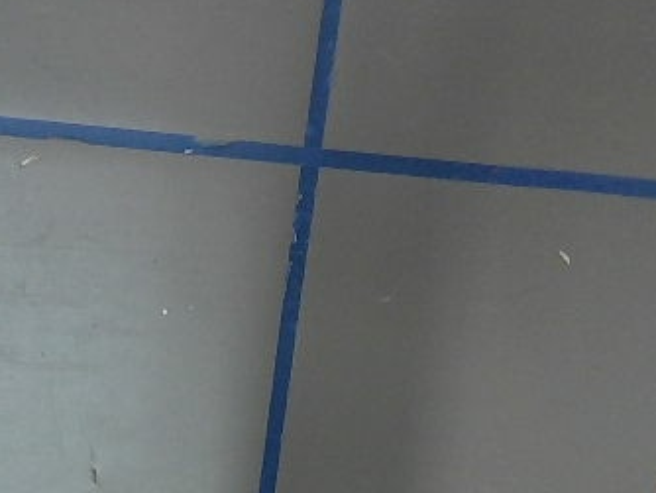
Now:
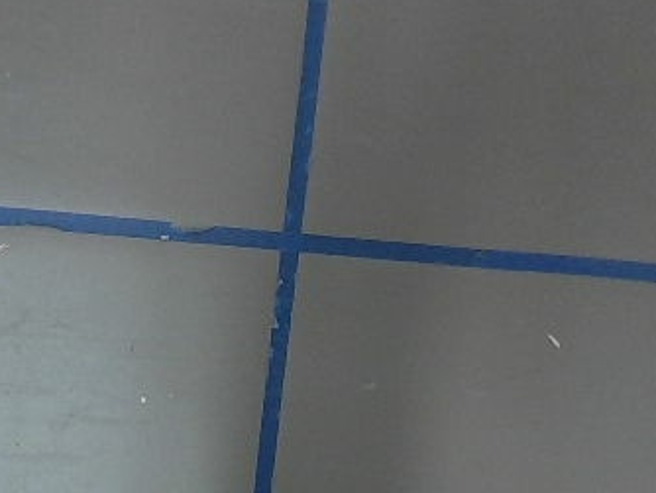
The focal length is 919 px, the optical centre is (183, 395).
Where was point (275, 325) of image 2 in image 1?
[295, 239]
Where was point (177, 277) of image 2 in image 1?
[200, 191]
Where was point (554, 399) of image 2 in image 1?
[563, 314]
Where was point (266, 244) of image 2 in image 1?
[286, 159]
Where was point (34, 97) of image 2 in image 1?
[61, 9]
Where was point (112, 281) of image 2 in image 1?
[137, 194]
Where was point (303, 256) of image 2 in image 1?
[322, 171]
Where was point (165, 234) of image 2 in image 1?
[189, 148]
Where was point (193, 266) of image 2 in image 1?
[215, 180]
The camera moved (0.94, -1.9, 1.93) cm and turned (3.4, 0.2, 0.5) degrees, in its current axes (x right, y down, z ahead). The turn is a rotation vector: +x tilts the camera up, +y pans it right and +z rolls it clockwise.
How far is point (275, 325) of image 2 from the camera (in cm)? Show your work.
Match in image 1: (295, 239)
Lens distortion: small
With the camera's turn undone = (295, 239) rotated by (-3.4, -0.2, -0.5) degrees = (290, 294)
Disparity in y = 294 − 325 = -31 px
Pixels from centre = 294 − 395 = -101 px
Depth = (focal length × move down − pixels from centre × move ahead) / disparity = (919 × (-1.9) − (-101) × 1.93) / (-31) = (-1746.1 − (-194.93)) / (-31) = -1551.17 / (-31) = 50.0 cm
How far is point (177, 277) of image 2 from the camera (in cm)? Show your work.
Match in image 1: (200, 191)
Lens distortion: small
With the camera's turn undone = (200, 191) rotated by (-3.4, -0.2, -0.5) degrees = (195, 247)
Disparity in y = 247 − 277 = -30 px
Pixels from centre = 247 − 395 = -148 px
Depth = (focal length × move down − pixels from centre × move ahead) / disparity = (919 × (-1.9) − (-148) × 1.93) / (-30) = (-1746.1 − (-285.64)) / (-30) = -1460.46 / (-30) = 48.7 cm
